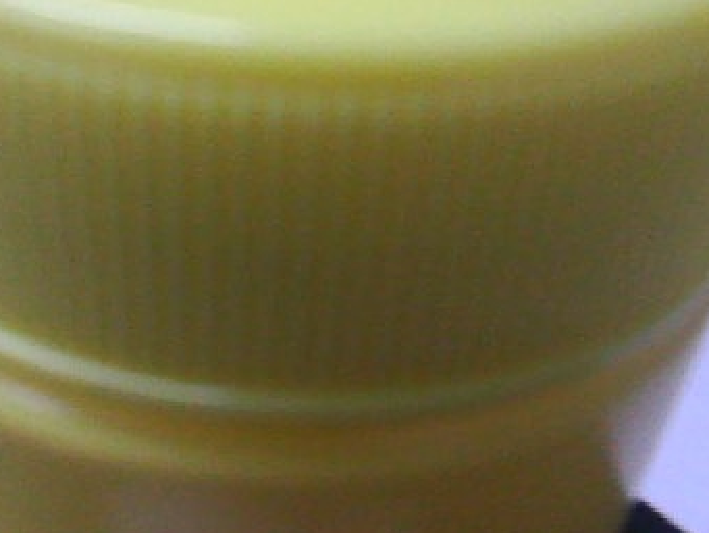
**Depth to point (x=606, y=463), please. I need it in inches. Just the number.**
2.5

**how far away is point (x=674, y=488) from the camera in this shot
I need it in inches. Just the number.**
9.1

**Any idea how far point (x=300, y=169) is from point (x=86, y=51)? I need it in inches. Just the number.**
0.4

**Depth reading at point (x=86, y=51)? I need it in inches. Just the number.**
1.7

